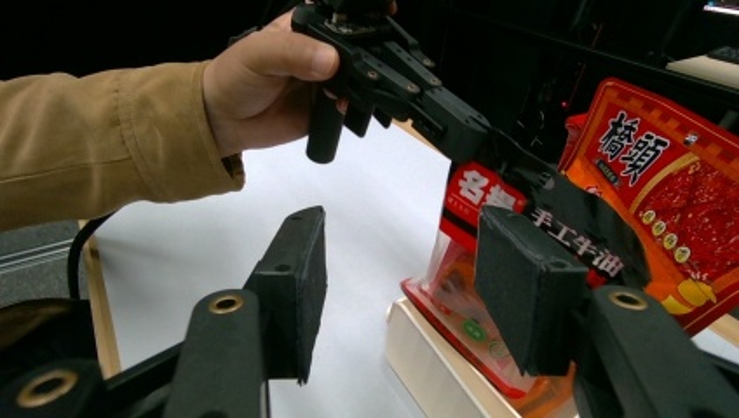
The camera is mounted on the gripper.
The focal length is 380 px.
Q: Range to point [333, 190]?
a. 53.3 centimetres
b. 36.4 centimetres
c. 24.9 centimetres
A: a
Q: If I drew a straight line from point [706, 173] to point [572, 225], how long would it be?
a. 5.3 centimetres
b. 8.8 centimetres
c. 3.2 centimetres
d. 14.5 centimetres
A: b
Q: Tell me the distance between point [375, 30] and point [563, 100].
a. 411.0 centimetres
b. 207.3 centimetres
A: b
Q: From this vantage point, how far off is point [46, 307]?
a. 43.6 centimetres
b. 86.0 centimetres
A: a
Q: Estimate the camera's range to point [577, 28].
a. 94.6 centimetres
b. 166.9 centimetres
A: b
Q: Roughly how far is point [577, 28] from point [46, 307] in the actual scene?
a. 201.3 centimetres
b. 876.4 centimetres
c. 420.0 centimetres
A: a
